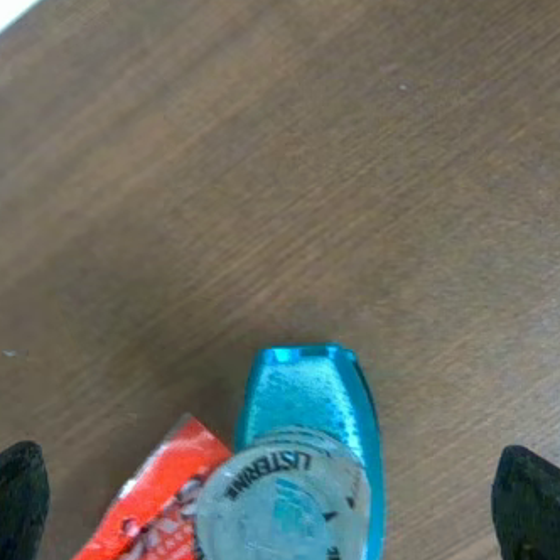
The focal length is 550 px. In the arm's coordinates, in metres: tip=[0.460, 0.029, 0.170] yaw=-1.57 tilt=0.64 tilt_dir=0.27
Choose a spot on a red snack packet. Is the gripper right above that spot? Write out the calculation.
Red snack packet: pixel (139, 545)
Spot straight below the gripper: (268, 472)
Offset right in the image: about -0.089 m
Offset up in the image: about -0.059 m
Image right, in the arm's axes = (cos(yaw), sin(yaw)) = (cos(-1.57), sin(-1.57)) = (0.001, -1.000)
Image up, in the arm's axes = (-sin(yaw), cos(yaw)) = (1.000, 0.001)
Move = offset right * image right + offset up * image up = -0.089 * (0.001, -1.000) + (-0.059) * (1.000, 0.001) = (-0.059, 0.089) m
Goal = tip + move = (0.460, 0.029) + (-0.059, 0.089) = (0.401, 0.118) m
Distance to move = sqrt((-0.059)^2 + 0.089^2) = 0.107 m
Lined up (within 0.02 m)? 0.107 >= 0.02, so no
